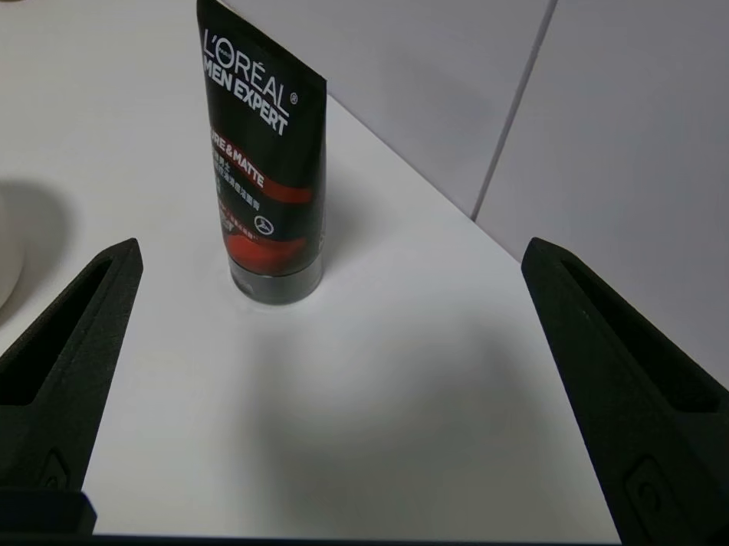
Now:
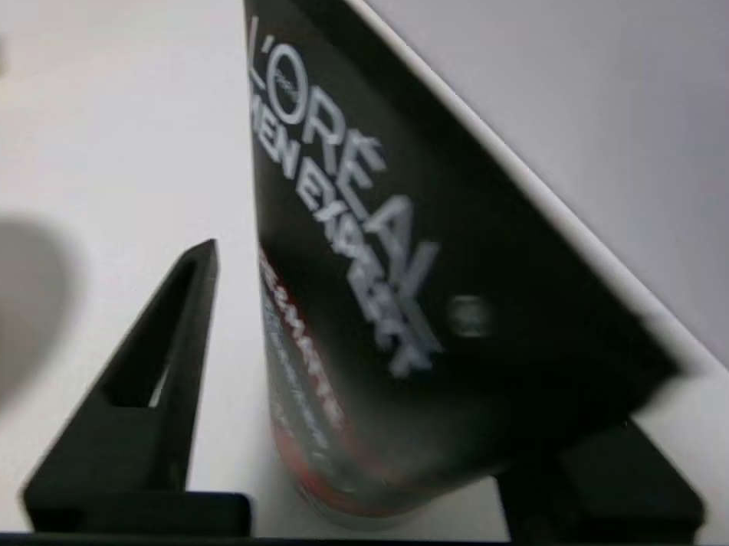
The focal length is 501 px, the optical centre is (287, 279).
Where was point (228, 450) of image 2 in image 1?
[195, 289]
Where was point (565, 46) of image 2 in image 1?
[362, 41]
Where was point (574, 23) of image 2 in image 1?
[363, 28]
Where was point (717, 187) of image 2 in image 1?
[436, 110]
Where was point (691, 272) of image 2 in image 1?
[436, 159]
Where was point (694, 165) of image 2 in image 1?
[425, 99]
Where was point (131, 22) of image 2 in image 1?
[64, 38]
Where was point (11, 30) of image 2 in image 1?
out of view
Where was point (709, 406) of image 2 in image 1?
[452, 227]
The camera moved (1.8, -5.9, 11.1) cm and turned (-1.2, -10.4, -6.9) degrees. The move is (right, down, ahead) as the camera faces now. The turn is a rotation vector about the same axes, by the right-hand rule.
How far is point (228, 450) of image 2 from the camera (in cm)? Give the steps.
Same point in image 1: (195, 289)
Lens distortion: small
Corrected for the turn = (195, 289) rotated by (1.2, 10.4, 6.9) degrees = (287, 273)
Shift in y = 273 - 450 = -177 px
Pixels from centre = 273 - 279 = -6 px
Depth = (focal length × move down - pixels from centre × move ahead) / shift = (501 × (-5.9) - (-6) × 11.1) / (-177) = (-2955.9 - (-66.6)) / (-177) = -2889.3 / (-177) = 16.3 cm
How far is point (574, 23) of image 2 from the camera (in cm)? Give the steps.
Same point in image 1: (363, 28)
Lens distortion: small
Corrected for the turn = (363, 28) rotated by (1.2, 10.4, 6.9) degrees = (494, 19)
Shift in x = 494 - 574 = -80 px
Pixels from centre = 494 - 287 = 207 px
Depth = (focal length × move right - pixels from centre × move ahead) / shift = (501 × 1.8 - 207 × 11.1) / (-80) = (901.8 - 2297.7) / (-80) = -1395.9 / (-80) = 17.4 cm
